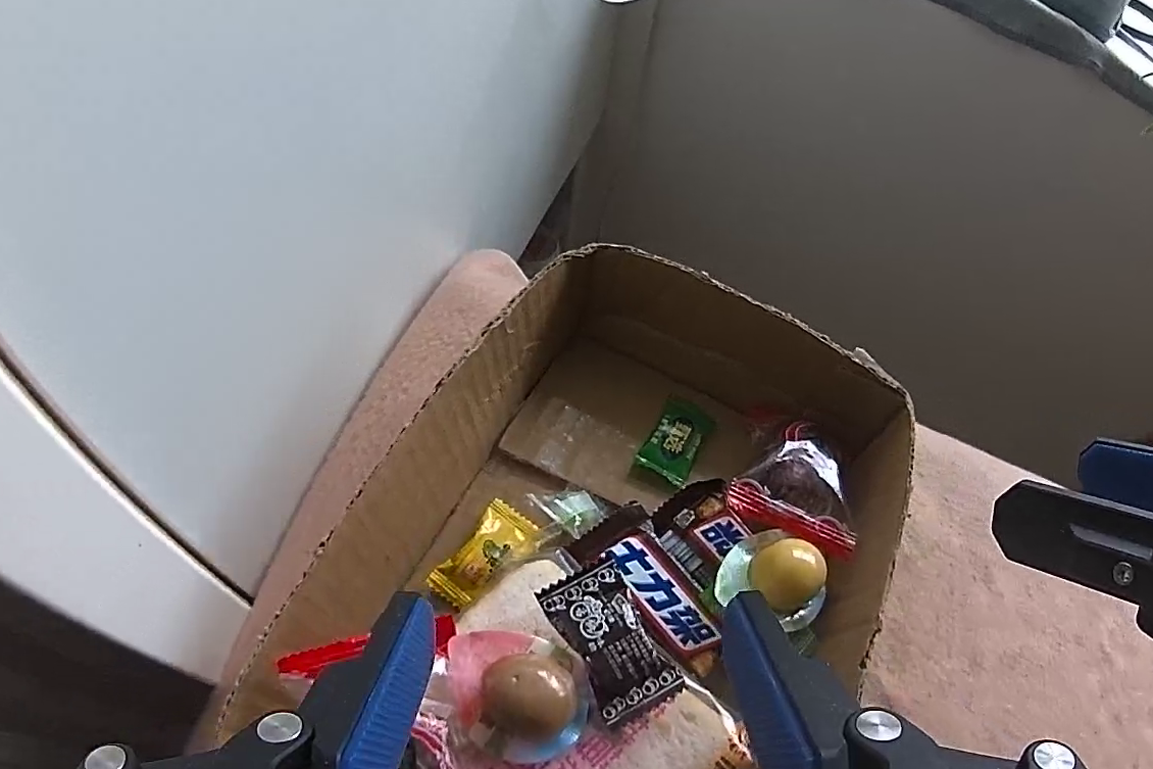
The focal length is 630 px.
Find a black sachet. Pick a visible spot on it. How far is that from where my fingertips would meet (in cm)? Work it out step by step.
Where the fingertips would meet: at (577, 606), depth: about 13.1 cm
Black sachet: at (611, 662), depth: about 18.5 cm
Ahead = object depth - fingertip depth = 18.5 - 13.1 = 5.4 cm
Right of the fingertips: about 1.1 cm
Down from the fingertips: about 3.3 cm
Total distance = sqrt(ahead^2 + right^2 + down^2) = sqrt(5.4^2 + 1.1^2 + 3.3^2) = 6.4 cm
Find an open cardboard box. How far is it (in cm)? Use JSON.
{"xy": [887, 498], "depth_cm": 23.1}
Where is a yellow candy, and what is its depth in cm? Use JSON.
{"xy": [484, 555], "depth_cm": 23.8}
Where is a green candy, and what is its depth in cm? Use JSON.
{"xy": [672, 442], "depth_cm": 27.8}
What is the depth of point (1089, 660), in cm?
25.1
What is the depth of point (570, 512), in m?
0.24
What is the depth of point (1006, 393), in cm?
76.6
